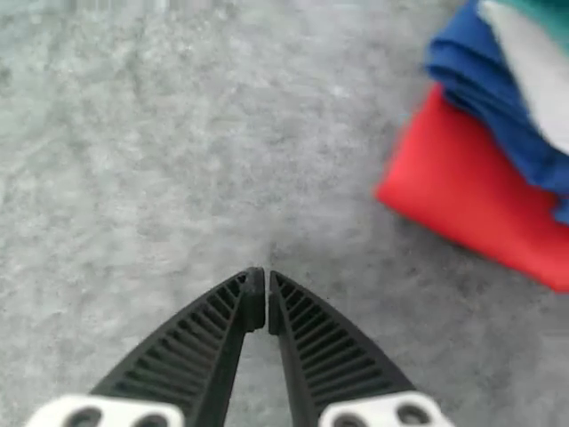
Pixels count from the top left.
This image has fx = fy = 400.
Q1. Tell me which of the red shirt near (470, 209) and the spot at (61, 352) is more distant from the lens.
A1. The spot at (61, 352)

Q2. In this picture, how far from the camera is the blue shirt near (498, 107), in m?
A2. 0.105 m

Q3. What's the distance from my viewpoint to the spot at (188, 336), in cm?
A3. 9.7 cm

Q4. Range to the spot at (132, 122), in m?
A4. 0.144 m

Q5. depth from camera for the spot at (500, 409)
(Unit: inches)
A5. 5.3 in

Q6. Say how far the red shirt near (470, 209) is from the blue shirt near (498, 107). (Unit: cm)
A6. 2.8 cm

